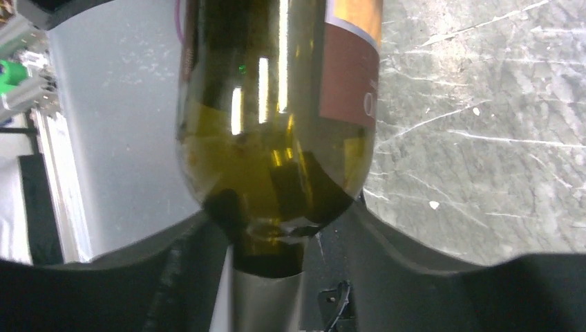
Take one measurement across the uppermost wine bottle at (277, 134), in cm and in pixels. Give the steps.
Real size ≈ 6.3 cm
Edges: (177, 130), (373, 139)
Apparent size = √((373 - 177)² + (139 - 130)²) = 196 px
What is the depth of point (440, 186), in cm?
32.3
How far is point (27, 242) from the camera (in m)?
0.604
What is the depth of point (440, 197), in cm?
32.4
